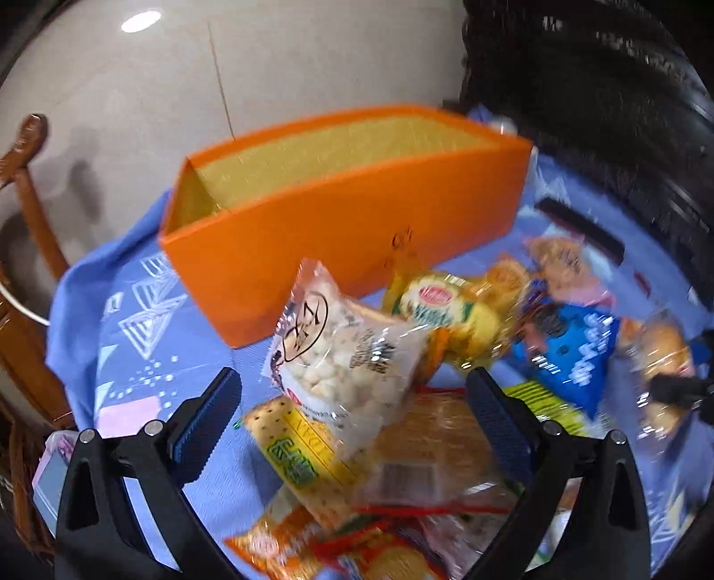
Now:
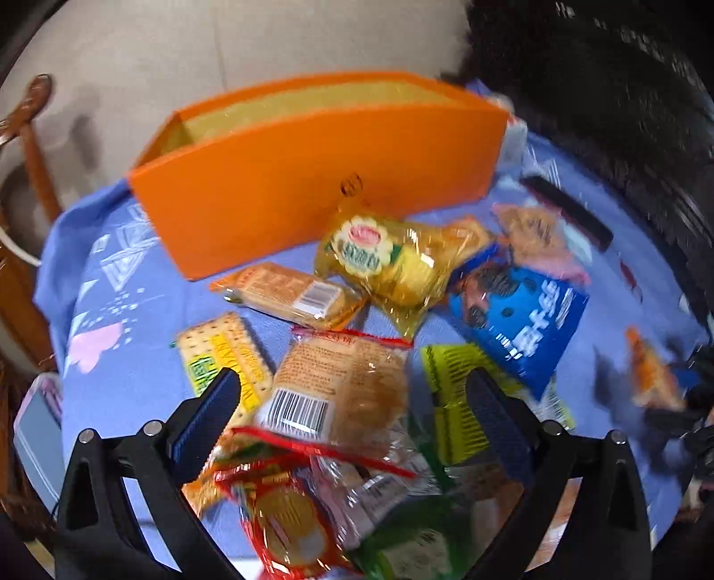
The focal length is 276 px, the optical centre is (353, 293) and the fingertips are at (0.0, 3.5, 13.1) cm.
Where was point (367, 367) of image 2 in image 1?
[455, 424]
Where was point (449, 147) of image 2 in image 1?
[485, 190]
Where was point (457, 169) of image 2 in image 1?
[491, 209]
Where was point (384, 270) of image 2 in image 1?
[457, 328]
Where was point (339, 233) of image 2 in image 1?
[407, 295]
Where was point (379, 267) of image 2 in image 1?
[452, 326]
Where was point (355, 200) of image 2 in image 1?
[404, 252]
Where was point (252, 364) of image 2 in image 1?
[336, 439]
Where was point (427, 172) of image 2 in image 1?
[466, 217]
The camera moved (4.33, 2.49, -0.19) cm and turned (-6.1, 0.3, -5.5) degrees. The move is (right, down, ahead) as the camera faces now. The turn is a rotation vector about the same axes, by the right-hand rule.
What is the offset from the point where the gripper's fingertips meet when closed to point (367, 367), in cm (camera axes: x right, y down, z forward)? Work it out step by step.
Same point in image 1: (455, 424)
Lens distortion: too large to triangulate
Depth by eye ≈ 14.8 cm
Right of the camera = (x - centre x) · depth / focal length = (367 - 353) · 14.8 / 276 = 0.8 cm
Down from the camera = (y - centre y) · depth / focal length = (367 - 293) · 14.8 / 276 = 4.0 cm
From the fingertips = (right, down, depth) - fingertips = (0.8, 4.0, 14.8) - (0.0, 3.5, 13.1) = (0.8, 0.5, 1.7) cm
If I closed now, would that point be between the fingertips? no
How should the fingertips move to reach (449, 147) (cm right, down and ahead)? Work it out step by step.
Same point in image 1: (485, 190)
Lens distortion: too large to triangulate
Depth by eye ≈ 20.9 cm
Right of the camera ≈ 8.5 cm
Down from the camera ≈ -13.0 cm
From the fingertips = (right, down, depth) - fingertips = (8.5, -13.0, 20.9) - (0.0, 3.5, 13.1) = (8.5, -16.5, 7.8) cm
If I closed now, would that point be between the fingertips? no
